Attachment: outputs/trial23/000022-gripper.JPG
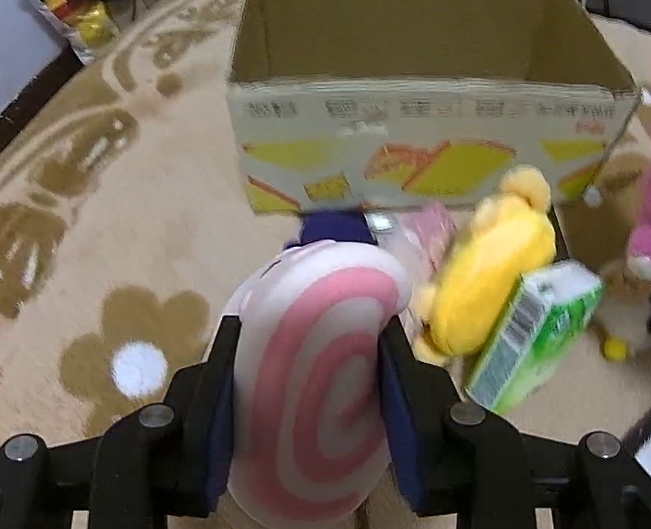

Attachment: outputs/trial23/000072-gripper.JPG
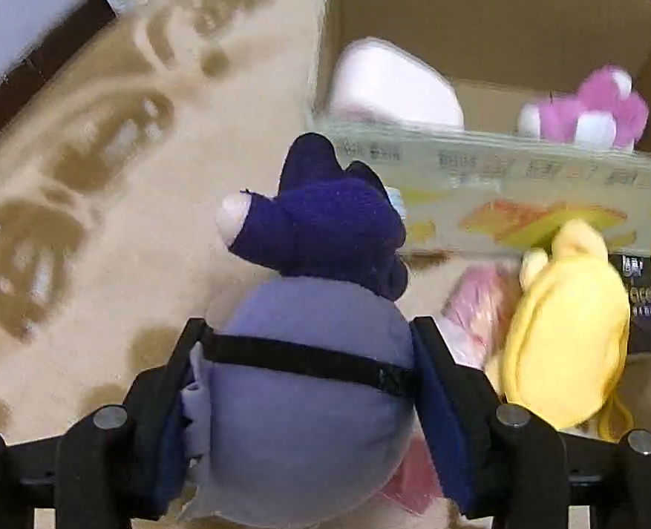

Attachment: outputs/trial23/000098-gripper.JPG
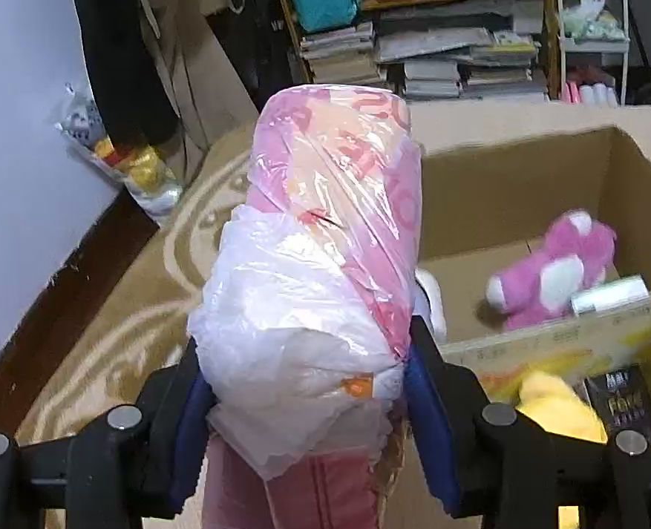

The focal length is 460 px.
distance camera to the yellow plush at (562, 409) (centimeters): 22
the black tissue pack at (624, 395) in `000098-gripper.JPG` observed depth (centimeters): 25
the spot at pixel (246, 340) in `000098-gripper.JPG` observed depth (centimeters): 10
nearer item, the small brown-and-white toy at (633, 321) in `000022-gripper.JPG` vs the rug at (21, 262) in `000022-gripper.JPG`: small brown-and-white toy
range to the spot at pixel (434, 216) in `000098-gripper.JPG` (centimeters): 34
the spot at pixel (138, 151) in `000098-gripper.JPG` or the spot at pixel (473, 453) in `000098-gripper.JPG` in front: spot at pixel (473, 453) in `000098-gripper.JPG`
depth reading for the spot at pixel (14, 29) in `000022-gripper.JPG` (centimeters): 89
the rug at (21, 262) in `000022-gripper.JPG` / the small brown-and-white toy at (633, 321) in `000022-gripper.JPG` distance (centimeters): 42
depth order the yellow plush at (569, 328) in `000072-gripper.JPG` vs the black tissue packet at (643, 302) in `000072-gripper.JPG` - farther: black tissue packet
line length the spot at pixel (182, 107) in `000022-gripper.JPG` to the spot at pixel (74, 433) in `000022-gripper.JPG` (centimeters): 27
